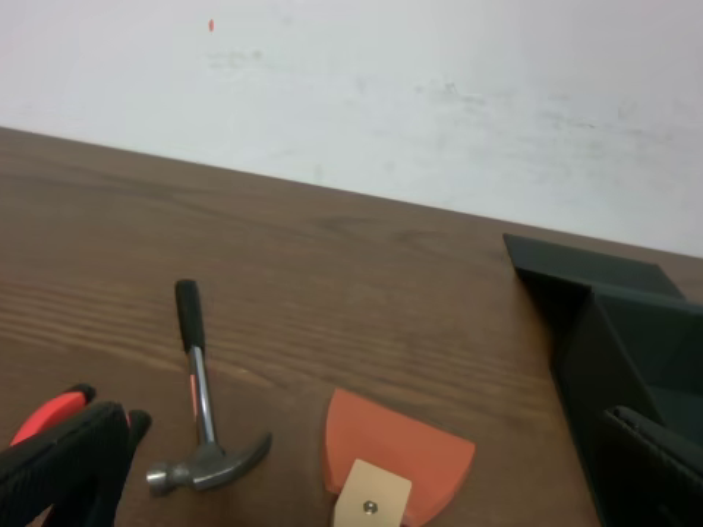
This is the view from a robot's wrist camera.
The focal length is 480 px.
Query: Determine whether point x=2, y=277 is positioned at a distance of less than 710 mm from the camera. True or false?
Result: true
Query: Which is nearest the camera out of point x=13, y=193 and point x=259, y=297? Tell me briefly.
Result: Pretty sure it's point x=259, y=297.
Query: Depth of point x=359, y=429 from the viewer? Roughly is fine. Tell me briefly.
Result: About 288 mm.
Query: Tell me the distance from the viewpoint to point x=90, y=245. Roughly is fine. Tell me briefly.
Result: Somewhere near 423 mm.
Query: If I'm looking through this camera, how far away is point x=243, y=349? Roughly is fine. Tell me briefly.
Result: Somewhere near 345 mm.
Query: Any idea how far point x=90, y=245 is from point x=243, y=349? Roughly is fine. Tell me briefly.
Result: About 189 mm.
Query: Tell me the distance from the viewpoint to point x=300, y=350. Roughly is fine. Tell me briefly.
Result: It's roughly 353 mm from the lens.
